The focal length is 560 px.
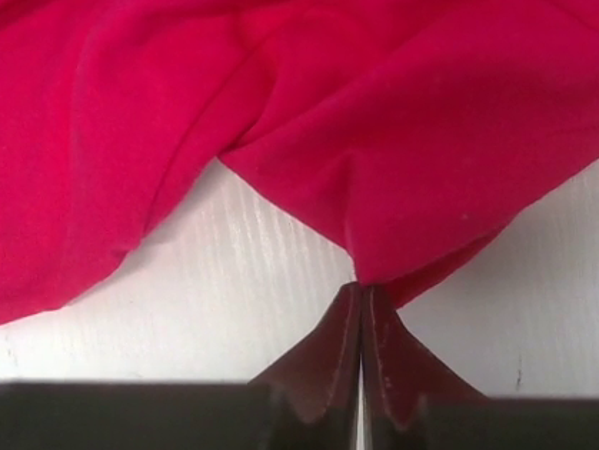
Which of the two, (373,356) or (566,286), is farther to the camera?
(566,286)

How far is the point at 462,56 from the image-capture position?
0.143 m

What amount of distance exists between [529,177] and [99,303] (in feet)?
0.537

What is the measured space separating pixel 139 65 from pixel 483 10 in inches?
4.12

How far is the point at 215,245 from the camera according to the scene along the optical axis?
19.5 cm

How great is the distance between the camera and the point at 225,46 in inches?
6.90

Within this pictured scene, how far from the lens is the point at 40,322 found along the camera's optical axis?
23.7 centimetres

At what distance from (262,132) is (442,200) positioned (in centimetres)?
5.9

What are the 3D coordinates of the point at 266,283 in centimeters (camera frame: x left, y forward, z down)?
(1.0, 18.8, 2.0)

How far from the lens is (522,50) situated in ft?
0.453

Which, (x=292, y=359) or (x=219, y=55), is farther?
(x=219, y=55)

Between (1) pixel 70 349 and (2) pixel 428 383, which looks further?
(1) pixel 70 349

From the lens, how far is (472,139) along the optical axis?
0.149m

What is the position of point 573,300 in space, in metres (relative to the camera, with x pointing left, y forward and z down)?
(-0.076, 0.147, 0.021)

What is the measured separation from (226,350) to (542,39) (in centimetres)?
14.1

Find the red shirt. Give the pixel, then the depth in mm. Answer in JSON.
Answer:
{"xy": [332, 52], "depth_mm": 162}

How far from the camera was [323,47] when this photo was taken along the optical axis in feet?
0.536

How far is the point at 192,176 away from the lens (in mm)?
186
